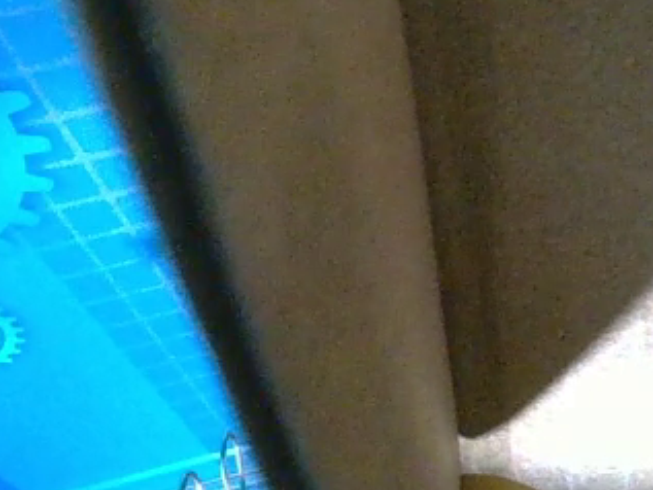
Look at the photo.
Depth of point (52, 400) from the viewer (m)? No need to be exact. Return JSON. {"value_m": 0.76}
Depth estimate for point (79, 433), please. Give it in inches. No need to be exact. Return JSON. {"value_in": 32}
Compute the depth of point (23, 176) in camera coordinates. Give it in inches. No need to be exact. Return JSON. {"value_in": 21}
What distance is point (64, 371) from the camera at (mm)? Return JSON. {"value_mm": 722}
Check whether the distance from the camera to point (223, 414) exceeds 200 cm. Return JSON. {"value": false}
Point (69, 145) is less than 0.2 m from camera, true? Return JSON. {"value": false}
